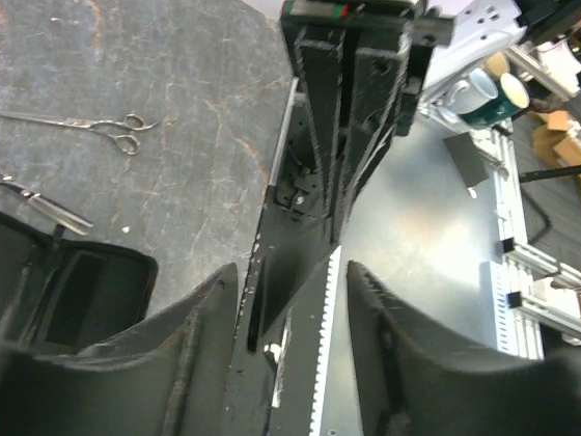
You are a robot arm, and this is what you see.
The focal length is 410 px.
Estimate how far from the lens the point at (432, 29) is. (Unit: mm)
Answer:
181
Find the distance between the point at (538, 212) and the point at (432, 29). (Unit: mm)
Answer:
2751
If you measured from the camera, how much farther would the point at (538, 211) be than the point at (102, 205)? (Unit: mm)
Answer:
2050
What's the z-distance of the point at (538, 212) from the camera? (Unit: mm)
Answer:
2495
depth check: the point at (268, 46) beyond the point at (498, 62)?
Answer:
No.
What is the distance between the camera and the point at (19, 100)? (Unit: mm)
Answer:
448
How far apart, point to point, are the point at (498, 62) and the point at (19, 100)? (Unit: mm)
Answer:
884
